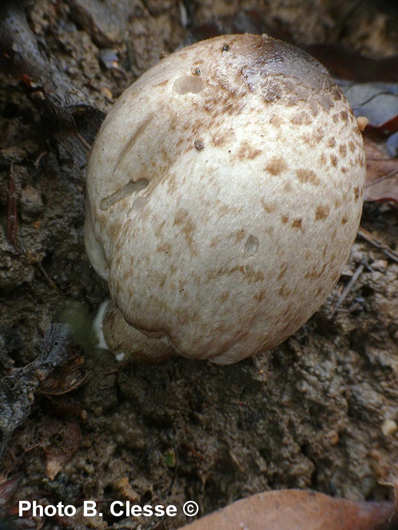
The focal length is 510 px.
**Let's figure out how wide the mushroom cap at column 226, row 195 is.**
about 4.6 cm

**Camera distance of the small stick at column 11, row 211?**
about 9.3 cm

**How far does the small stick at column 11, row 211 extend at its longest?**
about 1.6 cm

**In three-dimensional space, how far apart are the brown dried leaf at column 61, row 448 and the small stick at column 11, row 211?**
about 4.3 cm

